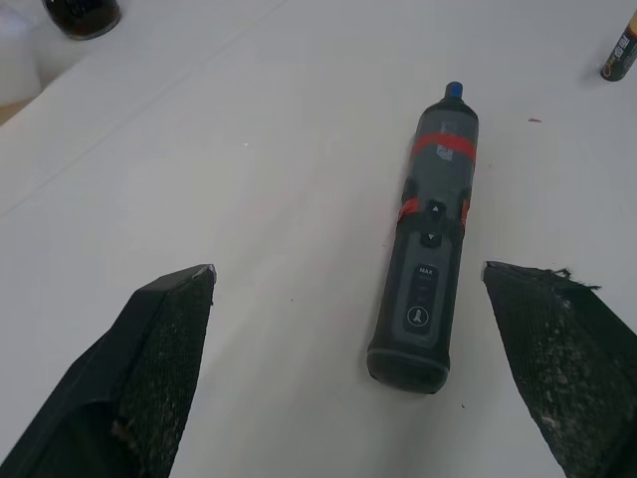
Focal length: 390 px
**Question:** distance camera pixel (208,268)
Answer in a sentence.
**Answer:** The camera is 100 millimetres from pixel (208,268).

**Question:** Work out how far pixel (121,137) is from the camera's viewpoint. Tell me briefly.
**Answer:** Approximately 283 millimetres.

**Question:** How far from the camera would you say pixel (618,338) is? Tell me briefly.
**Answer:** About 63 millimetres.

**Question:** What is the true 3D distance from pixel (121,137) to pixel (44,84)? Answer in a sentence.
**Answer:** I get 114 millimetres.

